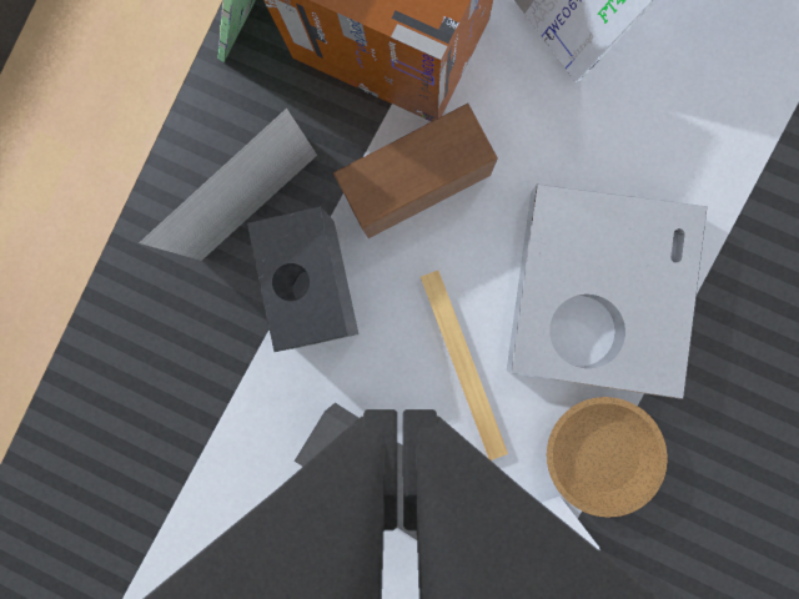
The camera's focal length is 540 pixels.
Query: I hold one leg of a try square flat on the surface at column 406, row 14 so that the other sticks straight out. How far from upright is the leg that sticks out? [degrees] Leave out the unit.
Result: 0
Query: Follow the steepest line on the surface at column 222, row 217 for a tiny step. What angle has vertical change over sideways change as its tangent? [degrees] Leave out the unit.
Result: 90
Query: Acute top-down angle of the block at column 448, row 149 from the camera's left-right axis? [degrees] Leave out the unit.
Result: 27
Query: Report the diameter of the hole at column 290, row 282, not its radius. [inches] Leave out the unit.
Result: 0.8
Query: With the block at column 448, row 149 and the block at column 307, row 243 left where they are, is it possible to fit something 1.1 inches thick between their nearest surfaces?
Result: no
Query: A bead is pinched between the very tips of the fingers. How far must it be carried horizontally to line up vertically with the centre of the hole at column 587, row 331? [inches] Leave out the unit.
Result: 3.8
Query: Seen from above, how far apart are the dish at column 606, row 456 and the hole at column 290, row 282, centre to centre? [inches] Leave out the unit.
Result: 7.7
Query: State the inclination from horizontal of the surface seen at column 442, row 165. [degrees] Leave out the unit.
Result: 0
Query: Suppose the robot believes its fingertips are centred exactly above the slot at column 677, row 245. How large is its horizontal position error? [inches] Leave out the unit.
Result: 6.3
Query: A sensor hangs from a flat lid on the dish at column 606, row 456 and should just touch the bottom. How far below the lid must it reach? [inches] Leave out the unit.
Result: 0.4
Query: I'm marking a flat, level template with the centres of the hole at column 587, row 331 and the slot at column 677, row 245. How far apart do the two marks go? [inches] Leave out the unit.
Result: 2.7
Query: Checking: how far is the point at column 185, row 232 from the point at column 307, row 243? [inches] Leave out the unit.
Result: 2.6
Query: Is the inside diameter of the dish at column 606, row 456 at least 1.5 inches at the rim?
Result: yes
